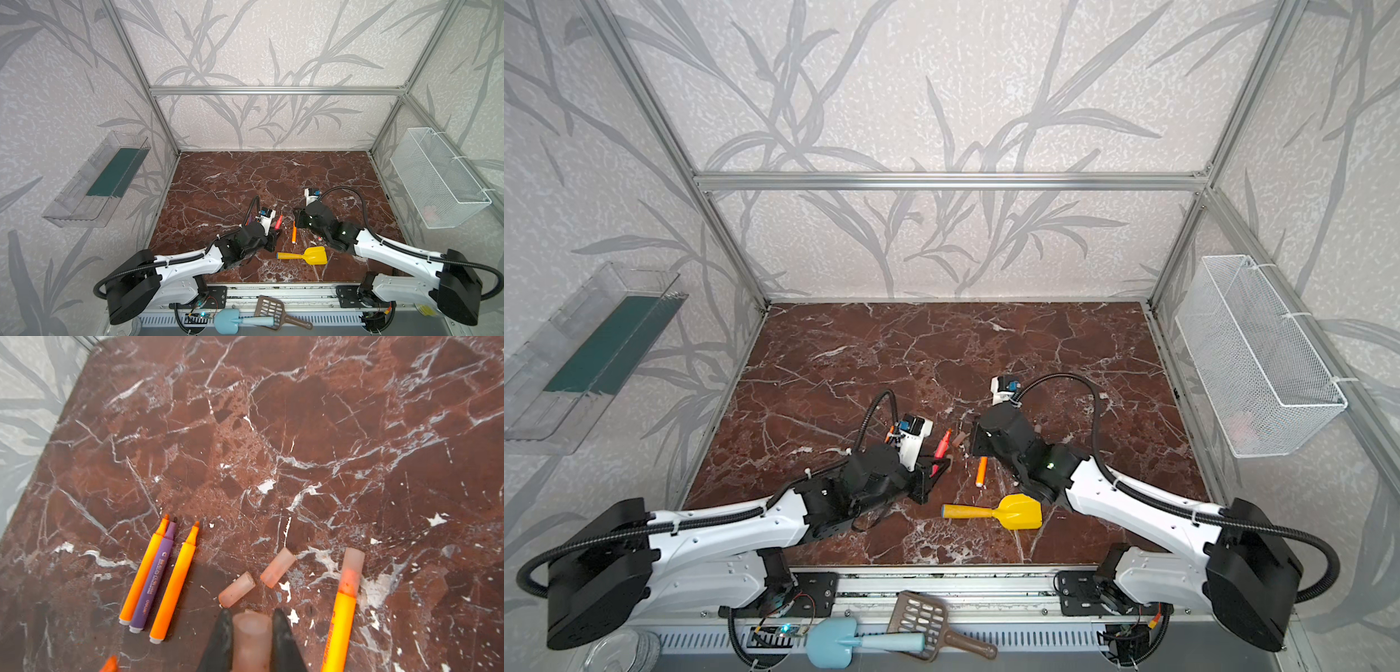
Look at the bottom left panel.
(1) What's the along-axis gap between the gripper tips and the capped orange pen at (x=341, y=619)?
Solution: ~6.9 cm
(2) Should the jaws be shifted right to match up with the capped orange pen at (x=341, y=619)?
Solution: yes
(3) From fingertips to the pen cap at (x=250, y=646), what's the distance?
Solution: ~1.1 cm
